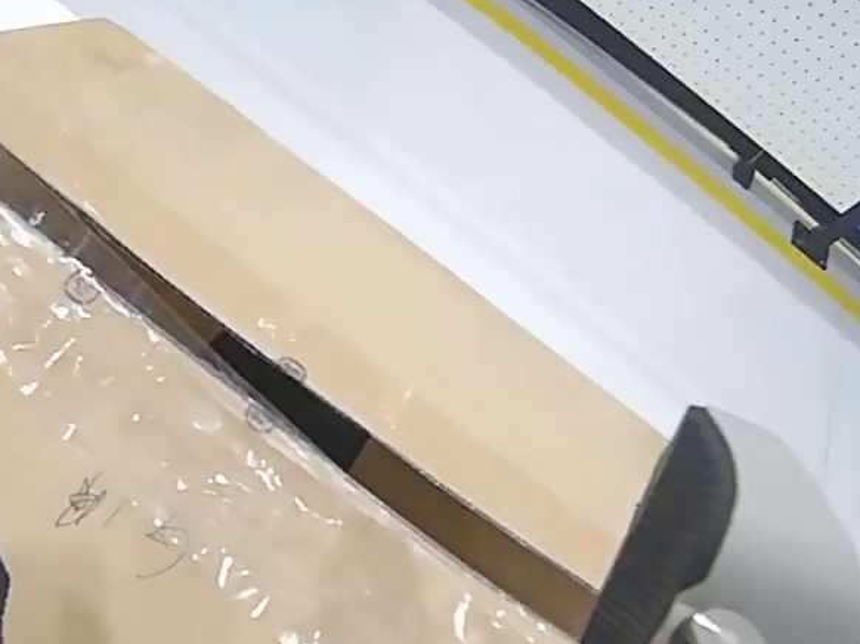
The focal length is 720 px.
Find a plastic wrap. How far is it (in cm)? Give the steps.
Pixel: (206, 499)
Edges: (84, 564), (244, 384)
Size in pixels = sqrt((244 - 84)**2 + (564 - 384)**2) = 241 px
Actual size ~ 6.5 cm
Distance from the camera = focal length * actual size / size in pixels = 720 * 6.5 / 241 = 19.4 cm
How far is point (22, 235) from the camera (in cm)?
21.2
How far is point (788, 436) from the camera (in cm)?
162.5
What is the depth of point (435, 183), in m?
1.56
